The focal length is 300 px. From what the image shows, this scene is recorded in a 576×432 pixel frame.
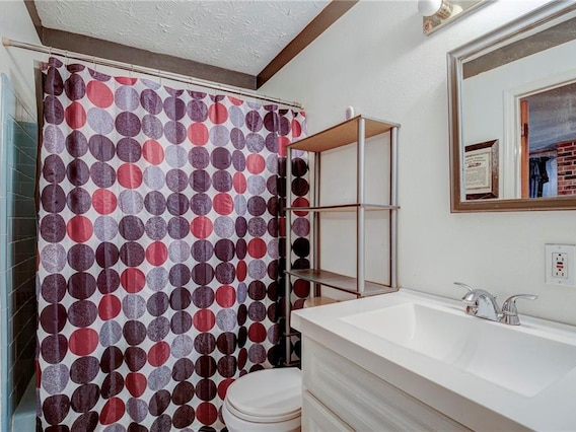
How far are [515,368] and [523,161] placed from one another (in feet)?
1.94

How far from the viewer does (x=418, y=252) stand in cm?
124

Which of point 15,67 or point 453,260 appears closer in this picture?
point 453,260

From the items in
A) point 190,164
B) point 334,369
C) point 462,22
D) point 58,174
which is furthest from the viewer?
point 190,164

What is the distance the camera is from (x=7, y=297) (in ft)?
4.17

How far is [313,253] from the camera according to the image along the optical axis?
187cm

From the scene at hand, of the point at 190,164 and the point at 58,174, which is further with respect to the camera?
the point at 190,164

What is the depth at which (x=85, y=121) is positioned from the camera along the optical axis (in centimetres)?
140

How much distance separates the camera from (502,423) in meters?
0.46

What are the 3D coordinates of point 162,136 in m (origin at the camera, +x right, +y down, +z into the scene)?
(-0.64, -0.41, 1.56)

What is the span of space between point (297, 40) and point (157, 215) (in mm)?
1446

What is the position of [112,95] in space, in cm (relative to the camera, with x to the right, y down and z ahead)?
(-84, -58, 146)

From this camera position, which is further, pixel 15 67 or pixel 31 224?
pixel 31 224

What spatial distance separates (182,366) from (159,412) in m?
0.23

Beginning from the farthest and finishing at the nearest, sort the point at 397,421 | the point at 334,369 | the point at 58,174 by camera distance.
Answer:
the point at 58,174 > the point at 334,369 > the point at 397,421

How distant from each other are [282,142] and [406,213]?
0.92 meters

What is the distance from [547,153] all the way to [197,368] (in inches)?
69.2

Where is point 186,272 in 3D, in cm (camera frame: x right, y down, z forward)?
(-54, 30, 161)

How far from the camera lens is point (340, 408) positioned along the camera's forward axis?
802 mm

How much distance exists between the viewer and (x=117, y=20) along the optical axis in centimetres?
185

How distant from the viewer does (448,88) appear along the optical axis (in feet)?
3.64

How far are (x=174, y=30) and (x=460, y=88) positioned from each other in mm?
1753

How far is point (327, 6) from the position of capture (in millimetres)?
1726
